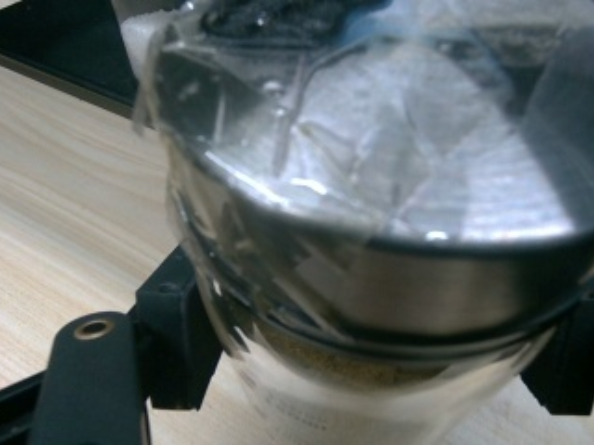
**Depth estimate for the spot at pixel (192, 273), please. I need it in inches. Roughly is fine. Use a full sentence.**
By my estimate, the spot at pixel (192, 273) is 3 inches from the camera.

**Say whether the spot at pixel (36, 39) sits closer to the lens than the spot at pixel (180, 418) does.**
nope

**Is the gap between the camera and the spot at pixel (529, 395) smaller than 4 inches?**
nope

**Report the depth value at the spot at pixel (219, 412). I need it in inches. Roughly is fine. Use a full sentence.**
The spot at pixel (219, 412) is at a depth of 7 inches.

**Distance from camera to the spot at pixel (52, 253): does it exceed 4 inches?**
yep

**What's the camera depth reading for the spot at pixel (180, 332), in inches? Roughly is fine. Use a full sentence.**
The distance between the lens and the spot at pixel (180, 332) is 3 inches.

